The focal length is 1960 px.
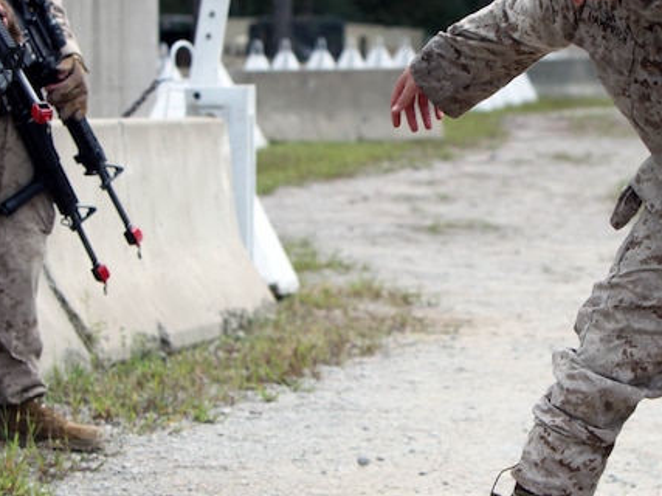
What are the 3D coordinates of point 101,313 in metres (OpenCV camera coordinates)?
(-0.92, 0.26, 7.89)

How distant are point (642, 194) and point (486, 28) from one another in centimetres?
52

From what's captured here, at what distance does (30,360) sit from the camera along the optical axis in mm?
6386

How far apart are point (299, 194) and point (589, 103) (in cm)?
2562

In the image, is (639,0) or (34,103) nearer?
(639,0)

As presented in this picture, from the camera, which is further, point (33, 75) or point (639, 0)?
point (33, 75)

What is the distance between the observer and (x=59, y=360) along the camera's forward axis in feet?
24.4

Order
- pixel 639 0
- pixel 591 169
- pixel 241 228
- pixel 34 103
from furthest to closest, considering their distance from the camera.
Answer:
1. pixel 591 169
2. pixel 241 228
3. pixel 34 103
4. pixel 639 0

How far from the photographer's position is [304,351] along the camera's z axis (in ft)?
27.3

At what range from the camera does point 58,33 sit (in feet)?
20.8

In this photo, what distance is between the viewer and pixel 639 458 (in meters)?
6.64

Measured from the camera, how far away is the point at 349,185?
61.6ft

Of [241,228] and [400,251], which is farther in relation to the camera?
[400,251]

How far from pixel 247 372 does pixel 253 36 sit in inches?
1627

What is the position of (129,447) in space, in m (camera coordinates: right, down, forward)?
(-0.67, 0.66, 6.54)

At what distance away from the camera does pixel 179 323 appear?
8499mm

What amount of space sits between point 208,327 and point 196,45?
231 centimetres

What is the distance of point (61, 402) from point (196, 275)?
192 centimetres

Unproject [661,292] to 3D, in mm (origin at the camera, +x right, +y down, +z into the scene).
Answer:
(732, 98, 4330)

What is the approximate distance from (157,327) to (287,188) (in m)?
9.96

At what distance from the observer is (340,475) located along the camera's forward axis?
627 cm

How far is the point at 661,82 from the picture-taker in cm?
423

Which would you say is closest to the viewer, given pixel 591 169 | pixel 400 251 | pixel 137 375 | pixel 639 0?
pixel 639 0
